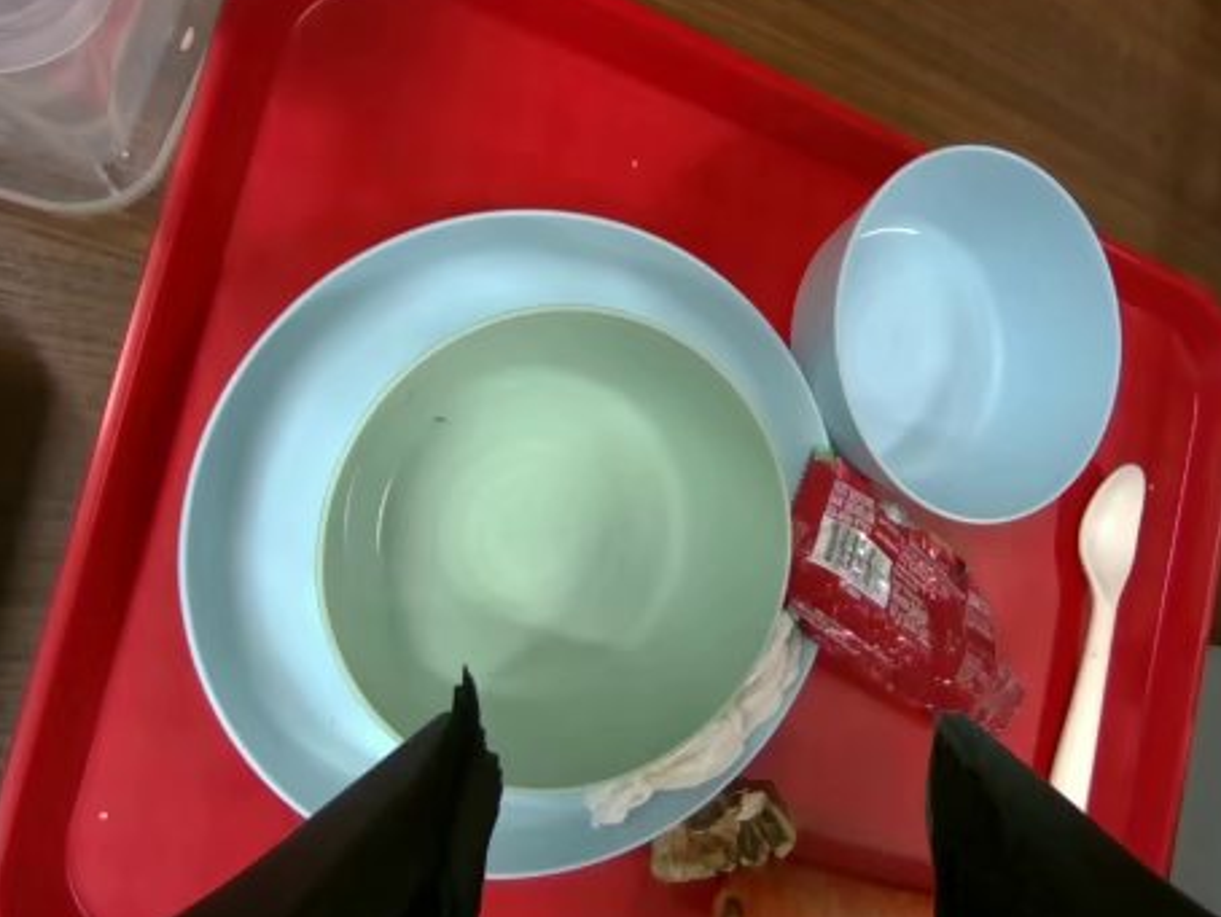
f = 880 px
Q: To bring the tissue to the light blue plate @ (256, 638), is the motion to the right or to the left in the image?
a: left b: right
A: a: left
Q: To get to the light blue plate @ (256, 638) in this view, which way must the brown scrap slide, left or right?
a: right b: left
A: b: left
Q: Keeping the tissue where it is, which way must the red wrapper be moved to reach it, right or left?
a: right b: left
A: b: left
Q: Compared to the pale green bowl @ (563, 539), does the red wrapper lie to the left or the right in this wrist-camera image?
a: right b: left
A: a: right
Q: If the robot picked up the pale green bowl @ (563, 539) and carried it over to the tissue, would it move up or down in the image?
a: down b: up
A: a: down
